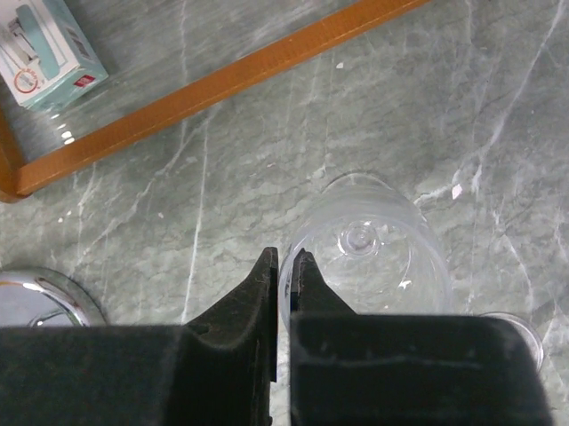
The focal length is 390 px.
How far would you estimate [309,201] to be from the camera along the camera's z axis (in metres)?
0.311

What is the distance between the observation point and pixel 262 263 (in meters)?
0.125

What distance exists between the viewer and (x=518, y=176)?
28.4 centimetres

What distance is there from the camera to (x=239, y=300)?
0.093 m

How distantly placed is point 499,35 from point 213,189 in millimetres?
251

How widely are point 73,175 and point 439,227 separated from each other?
1.020ft

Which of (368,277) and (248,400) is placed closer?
(248,400)

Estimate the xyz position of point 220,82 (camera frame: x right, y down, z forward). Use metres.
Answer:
(-0.049, -0.100, 0.296)

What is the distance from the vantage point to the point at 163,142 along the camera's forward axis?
1.071 feet

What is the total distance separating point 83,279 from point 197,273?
0.106 meters

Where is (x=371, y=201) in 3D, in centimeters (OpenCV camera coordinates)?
(6.9, -0.9, 30.1)

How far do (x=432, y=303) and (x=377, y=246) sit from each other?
0.064m

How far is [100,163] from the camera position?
0.337m

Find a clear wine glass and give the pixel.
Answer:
(385, 257)

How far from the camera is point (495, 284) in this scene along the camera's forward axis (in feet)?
0.961

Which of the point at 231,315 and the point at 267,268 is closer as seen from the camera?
the point at 231,315

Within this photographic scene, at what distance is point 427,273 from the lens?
0.976 ft

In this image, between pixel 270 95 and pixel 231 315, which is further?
pixel 270 95

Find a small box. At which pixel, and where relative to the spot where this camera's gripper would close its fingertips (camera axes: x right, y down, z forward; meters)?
(37, 44), offset (-0.178, -0.138, 0.132)
